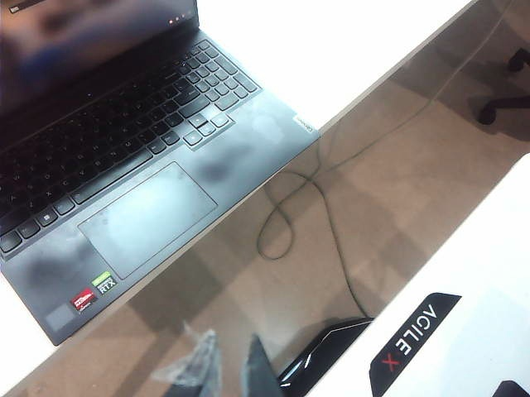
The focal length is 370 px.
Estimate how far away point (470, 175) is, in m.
1.411
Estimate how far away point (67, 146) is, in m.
0.417
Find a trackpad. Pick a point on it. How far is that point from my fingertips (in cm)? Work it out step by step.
Where the fingertips would meet: pixel (235, 350), depth ≈ 9.5 cm
Trackpad: pixel (135, 227), depth ≈ 38.4 cm
Forward = object depth - fingertip depth = 38.4 - 9.5 = 28.9 cm
Right of the fingertips ≈ -13.0 cm
Down from the fingertips ≈ -1.0 cm
Straight-line distance = sqrt(forward^2 + right^2 + down^2) = sqrt(28.9^2 + (-13.0)^2 + (-1.0)^2) = 31.7 cm
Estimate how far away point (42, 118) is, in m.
0.429
